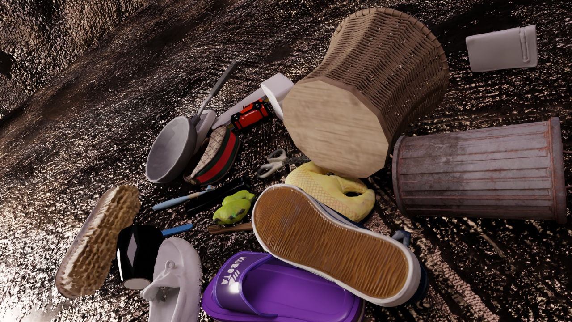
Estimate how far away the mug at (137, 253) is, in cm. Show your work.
Edge pixels: (140, 224), (140, 290)
Physical size parallel to the image plane ~ 12.4 cm
Apparent size = 290 - 224 = 66 px
Focal length ~ 410 px
Depth = focal length * physical size / apparent size = 410 * 12.4 / 66 = 77.0 cm
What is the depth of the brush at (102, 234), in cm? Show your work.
Edge pixels: (126, 184), (69, 298)
Physical size parallel to the image plane ~ 27.1 cm
Apparent size = sqrt((126 - 69)**2 + (298 - 184)**2) = 127 px
Depth = focal length * physical size / apparent size = 410 * 27.1 / 127 = 87.5 cm
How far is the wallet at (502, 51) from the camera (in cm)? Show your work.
Edge pixels: (468, 56), (537, 45)
Physical size parallel to the image plane ~ 12.8 cm
Apparent size = sqrt((537 - 468)**2 + (56 - 45)**2) = 70 px
Depth = focal length * physical size / apparent size = 410 * 12.8 / 70 = 75.0 cm
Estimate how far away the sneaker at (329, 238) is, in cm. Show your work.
Edge pixels: (255, 202), (425, 291)
Physical size parallel to the image plane ~ 27.4 cm
Apparent size = sqrt((425 - 255)**2 + (291 - 202)**2) = 192 px
Depth = focal length * physical size / apparent size = 410 * 27.4 / 192 = 58.5 cm
